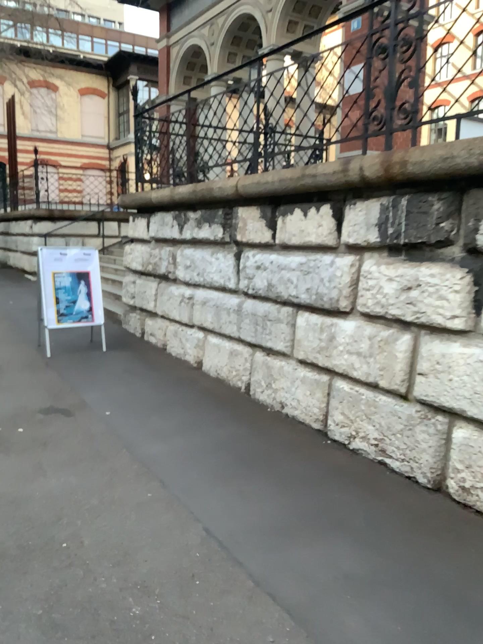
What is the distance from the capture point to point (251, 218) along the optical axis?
187 inches

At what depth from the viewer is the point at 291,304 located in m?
4.24

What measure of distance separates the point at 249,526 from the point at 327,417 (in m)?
1.37

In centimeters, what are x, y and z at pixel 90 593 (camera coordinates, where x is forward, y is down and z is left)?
(218, 113, 61)

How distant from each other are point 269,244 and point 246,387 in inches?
50.3

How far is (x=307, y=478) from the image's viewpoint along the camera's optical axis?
322 centimetres

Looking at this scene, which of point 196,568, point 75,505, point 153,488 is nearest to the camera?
point 196,568

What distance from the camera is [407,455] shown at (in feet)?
10.6

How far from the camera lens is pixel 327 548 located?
2.51m

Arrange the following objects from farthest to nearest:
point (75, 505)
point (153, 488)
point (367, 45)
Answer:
1. point (367, 45)
2. point (153, 488)
3. point (75, 505)

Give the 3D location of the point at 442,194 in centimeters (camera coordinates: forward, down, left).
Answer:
(313, -71, -118)

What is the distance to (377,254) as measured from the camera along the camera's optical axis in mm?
3494

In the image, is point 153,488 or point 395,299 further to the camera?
point 395,299

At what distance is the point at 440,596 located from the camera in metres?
2.21

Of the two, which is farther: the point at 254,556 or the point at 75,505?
the point at 75,505

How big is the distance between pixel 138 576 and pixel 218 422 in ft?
5.98

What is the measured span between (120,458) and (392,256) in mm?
2149

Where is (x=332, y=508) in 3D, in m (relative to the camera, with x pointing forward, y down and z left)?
(2.88, 1.04, -0.49)

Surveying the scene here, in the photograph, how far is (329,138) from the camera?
386 centimetres

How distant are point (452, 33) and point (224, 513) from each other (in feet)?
9.69

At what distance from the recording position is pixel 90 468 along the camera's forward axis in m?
3.27

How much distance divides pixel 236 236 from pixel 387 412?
2.22 metres

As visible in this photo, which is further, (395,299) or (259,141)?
(259,141)
